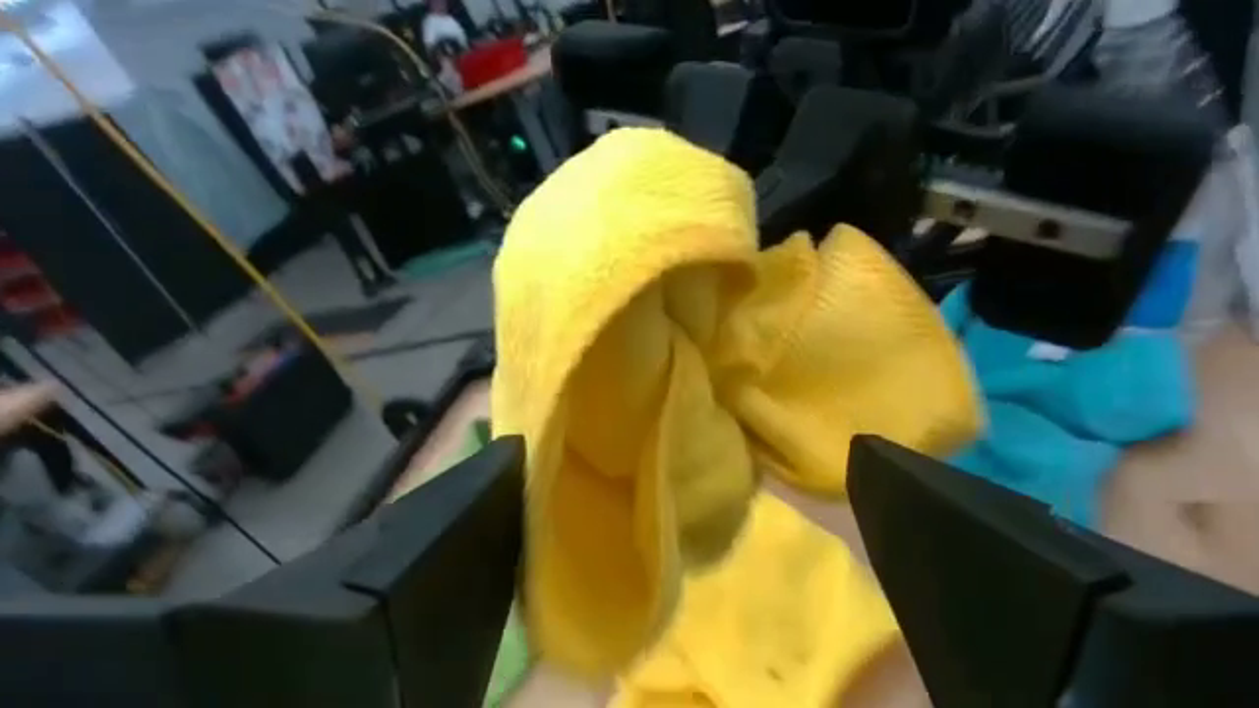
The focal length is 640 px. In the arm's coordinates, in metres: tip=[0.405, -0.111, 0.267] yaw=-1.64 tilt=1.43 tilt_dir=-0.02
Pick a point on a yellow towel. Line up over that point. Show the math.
Yellow towel: pixel (705, 354)
Where the gripper would land: (693, 471)
Error right in the picture ≈ 0.007 m
Error up in the picture ≈ 0.020 m
Picture right, in the arm's axes = (cos(yaw), sin(yaw)) = (cos(-1.64), sin(-1.64)) = (-0.069, -0.998)
Picture up, in the arm's axes = (-sin(yaw), cos(yaw)) = (0.998, -0.069)
Move = error right * picture right + error up * picture up = 0.007 * (-0.069, -0.998) + 0.020 * (0.998, -0.069) = (0.019, -0.008) m
Goal = tip + move = (0.405, -0.111) + (0.019, -0.008) = (0.424, -0.119) m
Distance to move = sqrt(0.019^2 + (-0.008)^2) = 0.021 m
Lined up already (within 0.02 m)? 0.021 >= 0.02, so no
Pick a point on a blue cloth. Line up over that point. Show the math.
Blue cloth: pixel (1077, 406)
Where the gripper would land: (693, 471)
Error right in the picture ≈ 0.207 m
Error up in the picture ≈ 0.250 m
Picture right, in the arm's axes = (cos(yaw), sin(yaw)) = (cos(-1.64), sin(-1.64)) = (-0.069, -0.998)
Picture up, in the arm's axes = (-sin(yaw), cos(yaw)) = (0.998, -0.069)
Move = error right * picture right + error up * picture up = 0.207 * (-0.069, -0.998) + 0.250 * (0.998, -0.069) = (0.235, -0.224) m
Goal = tip + move = (0.405, -0.111) + (0.235, -0.224) = (0.640, -0.335) m
Distance to move = sqrt(0.235^2 + (-0.224)^2) = 0.325 m
Lined up already (within 0.02 m)? 0.325 >= 0.02, so no
